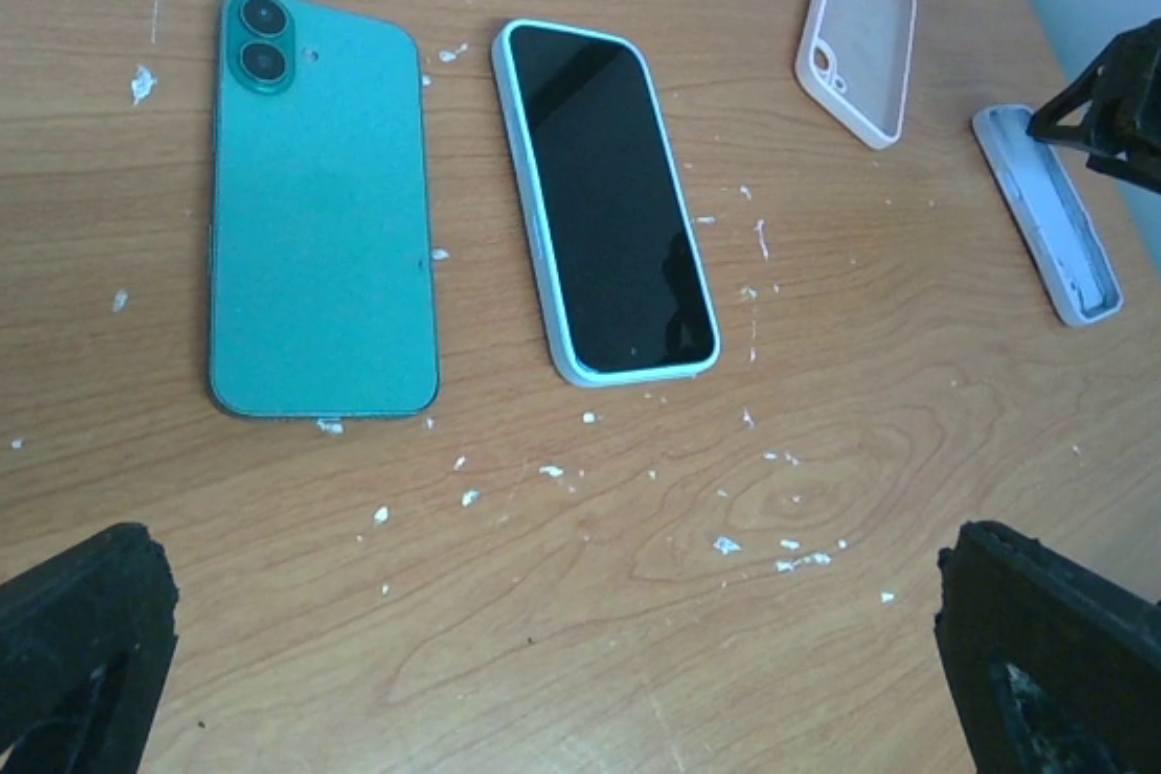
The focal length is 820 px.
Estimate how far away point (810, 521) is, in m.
0.340
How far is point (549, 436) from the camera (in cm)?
28.8
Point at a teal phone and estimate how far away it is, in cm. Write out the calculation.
Position in the image: (325, 325)
Edge pixels: (214, 203), (427, 203)
Apparent span = 427 − 214 = 213 px
Actual span ≈ 7.0 cm
Distance = focal length × actual span ÷ apparent span = 820 × 7.0 ÷ 213 = 26.9 cm
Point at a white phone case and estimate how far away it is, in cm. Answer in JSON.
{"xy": [572, 367], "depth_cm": 29.1}
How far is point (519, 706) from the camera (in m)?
0.250
